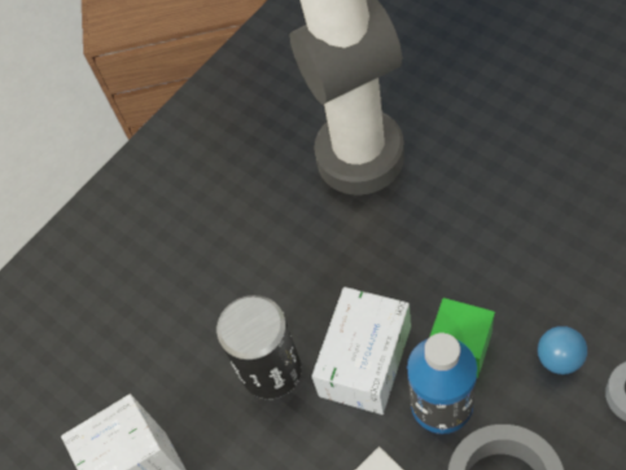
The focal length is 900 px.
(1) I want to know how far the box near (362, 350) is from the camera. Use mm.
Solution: roughly 891 mm
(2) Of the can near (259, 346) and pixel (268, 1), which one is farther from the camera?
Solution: pixel (268, 1)
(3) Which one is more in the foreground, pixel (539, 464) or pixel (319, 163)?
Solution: pixel (539, 464)
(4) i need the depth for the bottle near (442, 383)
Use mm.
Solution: roughly 805 mm
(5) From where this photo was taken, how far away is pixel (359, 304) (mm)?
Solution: roughly 916 mm
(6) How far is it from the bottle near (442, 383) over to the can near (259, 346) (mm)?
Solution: roughly 172 mm
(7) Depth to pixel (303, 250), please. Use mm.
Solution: roughly 1025 mm
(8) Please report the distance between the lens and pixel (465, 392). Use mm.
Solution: roughly 818 mm
